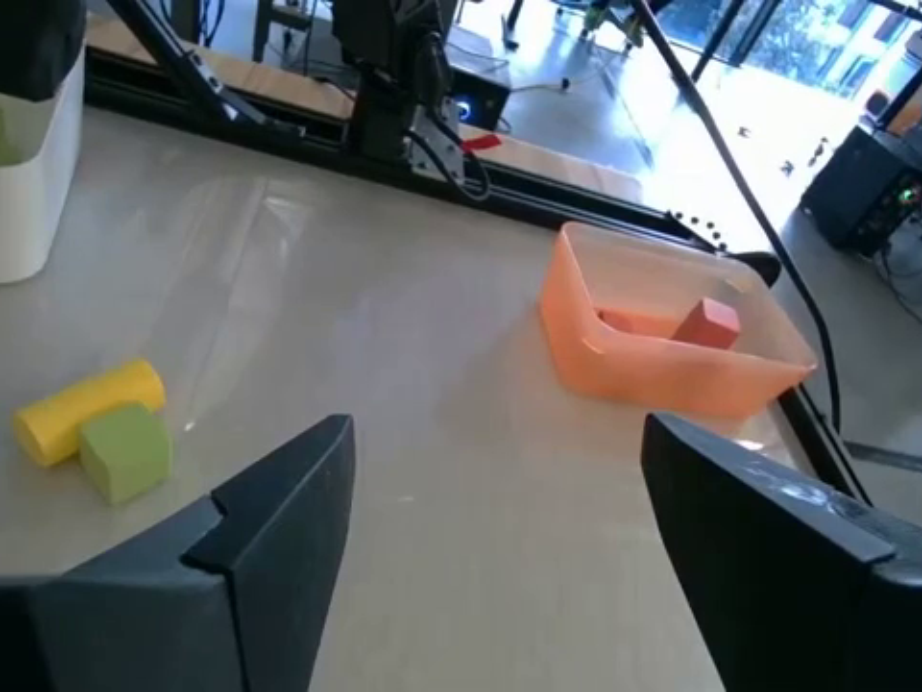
- Say the depth of the yellow cylinder seen at (50,420). A rough figure will do.
- roughly 27 cm
- Say the depth of the green block seen at (123,435). A rough figure will do.
- roughly 28 cm
- Tell me the sideways offset of the green block seen at (123,435) relative to the end effector. A rough figure will do.
- left 16 cm
